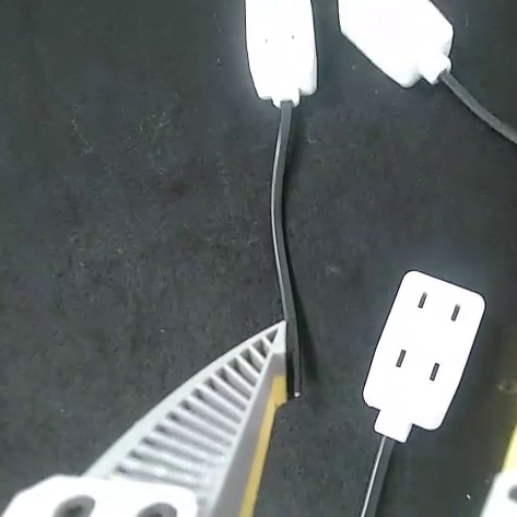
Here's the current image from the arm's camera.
Query: Does the white socket span less than 5cm in width? Yes or no?
Result: Yes
Query: Would the white socket have to shift to the right or to the left to be centred horizontally in the shot?
Result: Left
